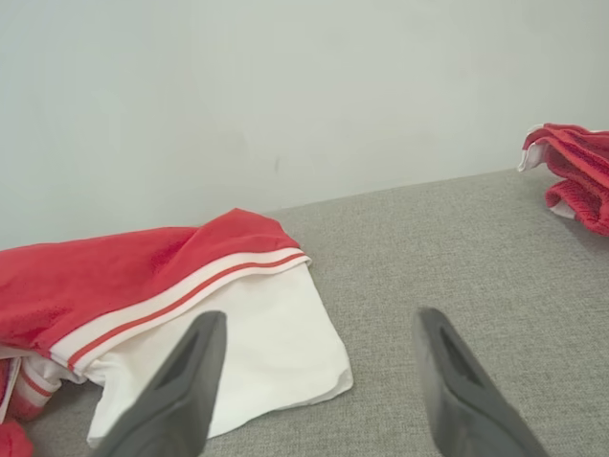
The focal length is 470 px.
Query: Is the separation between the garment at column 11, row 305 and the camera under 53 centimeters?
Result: Yes.
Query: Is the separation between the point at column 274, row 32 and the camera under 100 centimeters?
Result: Yes.
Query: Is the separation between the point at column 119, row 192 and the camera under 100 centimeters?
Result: Yes.
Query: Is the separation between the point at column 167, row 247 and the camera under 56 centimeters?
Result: Yes.
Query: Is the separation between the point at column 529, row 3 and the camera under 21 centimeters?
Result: No.
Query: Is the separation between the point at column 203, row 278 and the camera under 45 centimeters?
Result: Yes.
